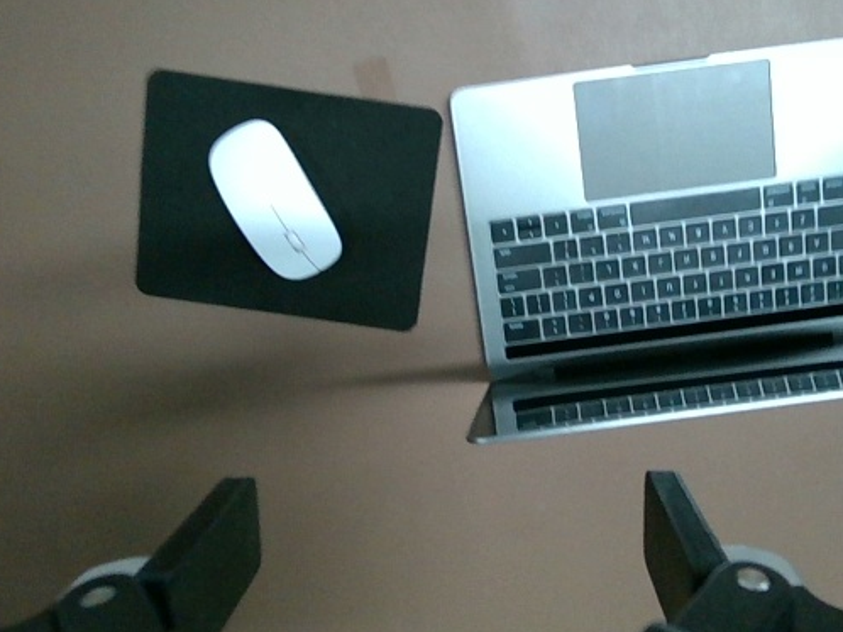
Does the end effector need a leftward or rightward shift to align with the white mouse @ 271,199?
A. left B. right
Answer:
A
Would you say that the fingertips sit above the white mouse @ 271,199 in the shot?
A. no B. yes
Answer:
A
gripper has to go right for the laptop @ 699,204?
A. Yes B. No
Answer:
A
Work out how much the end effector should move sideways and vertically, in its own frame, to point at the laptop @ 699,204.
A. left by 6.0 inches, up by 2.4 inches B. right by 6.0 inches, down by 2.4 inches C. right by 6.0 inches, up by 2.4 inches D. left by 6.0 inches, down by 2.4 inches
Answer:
C
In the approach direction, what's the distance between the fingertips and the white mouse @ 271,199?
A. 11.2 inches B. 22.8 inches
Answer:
A
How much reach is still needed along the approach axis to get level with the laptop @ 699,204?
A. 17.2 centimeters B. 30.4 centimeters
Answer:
B
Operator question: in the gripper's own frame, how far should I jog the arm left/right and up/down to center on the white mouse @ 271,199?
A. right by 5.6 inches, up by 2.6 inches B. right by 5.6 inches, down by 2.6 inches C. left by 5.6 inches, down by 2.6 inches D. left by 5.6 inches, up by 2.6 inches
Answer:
D
